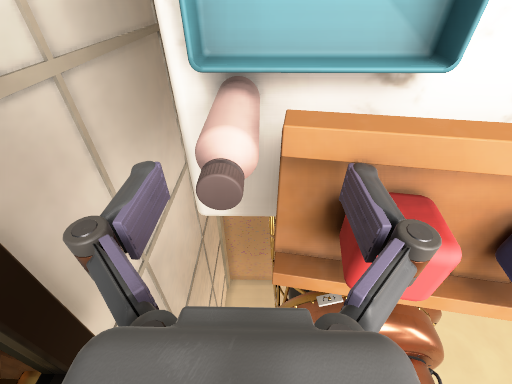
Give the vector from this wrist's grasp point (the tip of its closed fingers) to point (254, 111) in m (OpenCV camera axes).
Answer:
(0.000, -0.046, 0.027)

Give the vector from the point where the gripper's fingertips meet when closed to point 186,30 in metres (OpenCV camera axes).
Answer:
(-0.042, -0.094, 0.018)

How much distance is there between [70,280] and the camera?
342mm

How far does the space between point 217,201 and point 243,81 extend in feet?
0.38

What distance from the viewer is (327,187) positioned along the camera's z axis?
17.0 cm

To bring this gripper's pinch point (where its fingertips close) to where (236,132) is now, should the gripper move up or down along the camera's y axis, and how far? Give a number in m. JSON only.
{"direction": "up", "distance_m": 0.024}

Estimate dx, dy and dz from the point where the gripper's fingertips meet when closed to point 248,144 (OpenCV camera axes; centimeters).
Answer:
(-0.3, -1.8, -0.6)

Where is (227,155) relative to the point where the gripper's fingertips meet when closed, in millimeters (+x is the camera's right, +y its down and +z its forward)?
(-13, -11, -13)

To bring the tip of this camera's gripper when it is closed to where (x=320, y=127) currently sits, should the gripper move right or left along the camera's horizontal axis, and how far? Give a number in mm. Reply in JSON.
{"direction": "right", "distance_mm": 32}

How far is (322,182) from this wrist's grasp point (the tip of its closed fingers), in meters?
0.06

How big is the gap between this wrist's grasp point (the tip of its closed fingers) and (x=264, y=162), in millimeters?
123

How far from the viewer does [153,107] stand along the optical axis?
0.60 meters

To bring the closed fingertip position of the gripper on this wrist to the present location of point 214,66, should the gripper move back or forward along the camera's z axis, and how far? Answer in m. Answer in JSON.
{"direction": "forward", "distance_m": 0.032}

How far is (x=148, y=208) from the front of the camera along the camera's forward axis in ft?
0.38

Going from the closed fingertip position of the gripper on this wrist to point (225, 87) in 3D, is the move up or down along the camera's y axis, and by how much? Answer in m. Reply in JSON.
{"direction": "up", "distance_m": 0.070}

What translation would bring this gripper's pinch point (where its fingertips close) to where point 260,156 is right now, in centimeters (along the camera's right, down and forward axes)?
(0.6, -2.9, 11.6)

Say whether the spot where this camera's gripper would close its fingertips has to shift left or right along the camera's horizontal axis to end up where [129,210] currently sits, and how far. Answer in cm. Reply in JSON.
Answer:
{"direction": "left", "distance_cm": 5.0}

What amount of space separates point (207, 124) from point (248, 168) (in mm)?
34

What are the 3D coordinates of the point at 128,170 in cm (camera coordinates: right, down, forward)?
(-25.1, -4.2, 48.9)

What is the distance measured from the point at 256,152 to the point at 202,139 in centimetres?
2.9
